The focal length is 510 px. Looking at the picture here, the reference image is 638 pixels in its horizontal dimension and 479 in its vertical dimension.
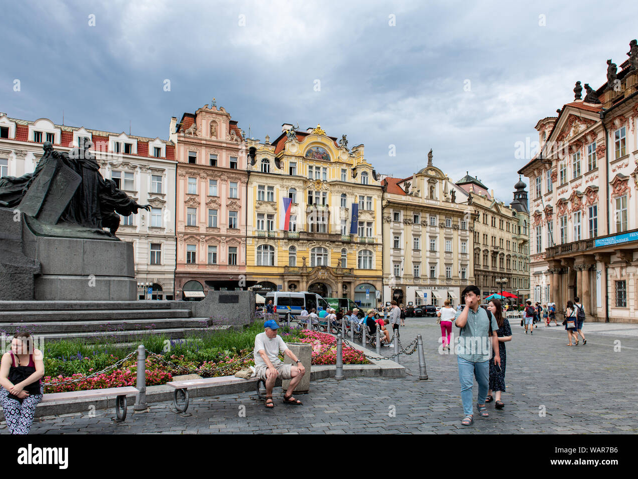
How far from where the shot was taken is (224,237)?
151 ft

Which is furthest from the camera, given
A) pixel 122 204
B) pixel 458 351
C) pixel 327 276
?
pixel 327 276

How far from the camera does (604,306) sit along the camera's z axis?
3112 centimetres

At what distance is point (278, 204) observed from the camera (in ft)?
160

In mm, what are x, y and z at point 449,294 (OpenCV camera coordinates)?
(14610, 6129, 57379)

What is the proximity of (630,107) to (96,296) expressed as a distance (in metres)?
28.7

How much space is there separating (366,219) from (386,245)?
3.56 m

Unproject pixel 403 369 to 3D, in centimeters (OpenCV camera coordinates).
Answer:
(175, 267, 1060)

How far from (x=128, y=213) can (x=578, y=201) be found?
29820 mm

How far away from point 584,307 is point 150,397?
1254 inches

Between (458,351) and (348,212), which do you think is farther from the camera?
(348,212)

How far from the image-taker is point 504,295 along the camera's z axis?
4016 centimetres

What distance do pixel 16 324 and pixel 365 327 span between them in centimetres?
996

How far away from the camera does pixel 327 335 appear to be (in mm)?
14547

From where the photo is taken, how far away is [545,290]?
38.9 metres

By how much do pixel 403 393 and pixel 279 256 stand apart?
39941 millimetres

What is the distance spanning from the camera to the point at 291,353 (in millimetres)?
7733

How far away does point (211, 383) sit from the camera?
25.3 feet

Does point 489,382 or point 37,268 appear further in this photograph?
point 37,268

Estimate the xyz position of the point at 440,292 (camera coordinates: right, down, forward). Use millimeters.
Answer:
(13469, 5903, 56814)

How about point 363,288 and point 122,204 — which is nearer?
point 122,204

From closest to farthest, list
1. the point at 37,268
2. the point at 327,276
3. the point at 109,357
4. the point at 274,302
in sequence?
1. the point at 109,357
2. the point at 37,268
3. the point at 274,302
4. the point at 327,276
